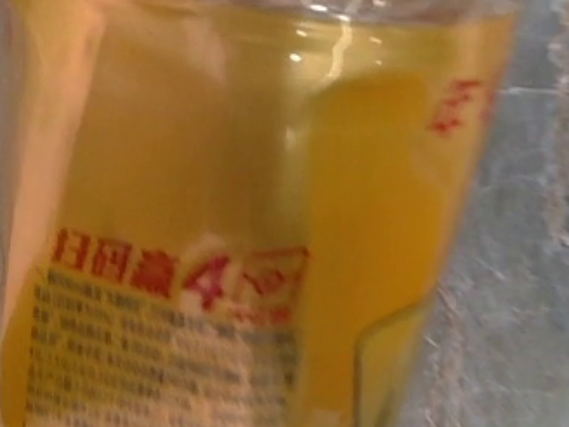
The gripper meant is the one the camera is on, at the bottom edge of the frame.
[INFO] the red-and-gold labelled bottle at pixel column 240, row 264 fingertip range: 3.6 centimeters
